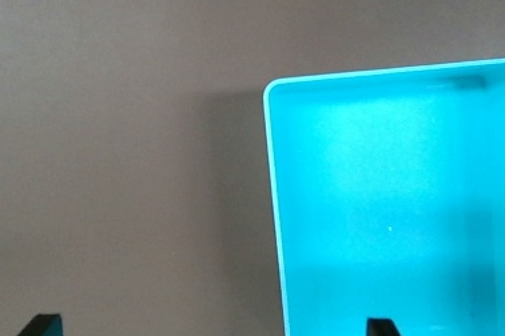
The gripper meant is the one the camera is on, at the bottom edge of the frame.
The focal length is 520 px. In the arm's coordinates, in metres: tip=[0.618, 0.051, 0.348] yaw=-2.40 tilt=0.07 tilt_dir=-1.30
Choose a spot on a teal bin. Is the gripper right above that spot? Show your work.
Teal bin: pixel (417, 174)
Going straight down, the gripper lands at: (227, 184)
Offset right in the picture ≈ 0.191 m
Offset up in the picture ≈ 0.007 m
Picture right, in the arm's axes = (cos(yaw), sin(yaw)) = (cos(-2.40), sin(-2.40)) = (-0.737, -0.675)
Picture up, in the arm's axes = (-sin(yaw), cos(yaw)) = (0.675, -0.737)
Move = offset right * picture right + offset up * picture up = 0.191 * (-0.737, -0.675) + 0.007 * (0.675, -0.737) = (-0.136, -0.134) m
Target = tip + move = (0.618, 0.051) + (-0.136, -0.134) = (0.482, -0.083) m
Distance to move = sqrt((-0.136)^2 + (-0.134)^2) = 0.191 m
Lined up (within 0.02 m)? 0.191 >= 0.02, so no
